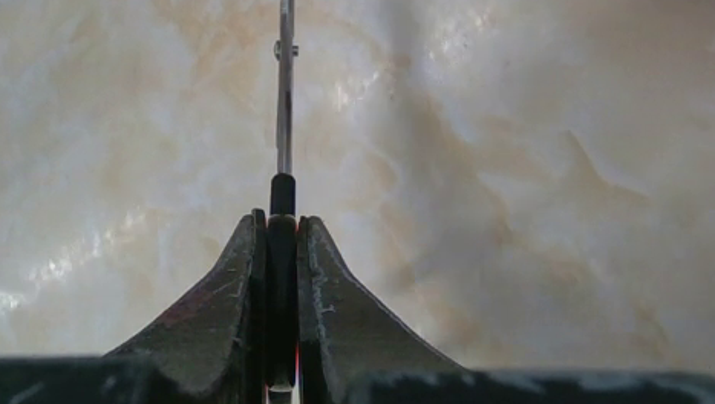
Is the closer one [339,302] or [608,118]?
[339,302]

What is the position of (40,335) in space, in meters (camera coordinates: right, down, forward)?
(-0.134, 0.057, 0.275)

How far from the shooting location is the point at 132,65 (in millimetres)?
266

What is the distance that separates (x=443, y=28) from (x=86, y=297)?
0.576 ft

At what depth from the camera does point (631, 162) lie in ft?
0.596

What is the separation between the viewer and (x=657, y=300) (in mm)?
177

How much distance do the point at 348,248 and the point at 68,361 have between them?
182 millimetres

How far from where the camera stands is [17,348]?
0.280 metres

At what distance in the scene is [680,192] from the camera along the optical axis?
0.176 m

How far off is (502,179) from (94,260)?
0.549ft

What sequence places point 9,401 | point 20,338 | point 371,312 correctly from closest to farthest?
point 9,401, point 371,312, point 20,338

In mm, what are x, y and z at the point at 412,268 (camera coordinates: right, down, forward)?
(16, 20, 206)

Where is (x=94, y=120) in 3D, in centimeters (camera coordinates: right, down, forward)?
(-11.3, -3.5, 27.3)

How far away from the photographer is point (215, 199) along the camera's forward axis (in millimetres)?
241

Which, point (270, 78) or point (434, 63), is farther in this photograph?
point (270, 78)

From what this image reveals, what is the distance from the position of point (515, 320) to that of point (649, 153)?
0.058 metres

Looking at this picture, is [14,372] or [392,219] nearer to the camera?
[14,372]

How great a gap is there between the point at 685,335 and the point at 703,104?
0.059 metres

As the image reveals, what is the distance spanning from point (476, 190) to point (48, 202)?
18.9 cm

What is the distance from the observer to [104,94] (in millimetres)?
271

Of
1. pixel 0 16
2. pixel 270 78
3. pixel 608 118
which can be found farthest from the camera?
pixel 0 16

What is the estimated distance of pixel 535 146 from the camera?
193 mm

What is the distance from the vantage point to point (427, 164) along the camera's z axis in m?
0.206
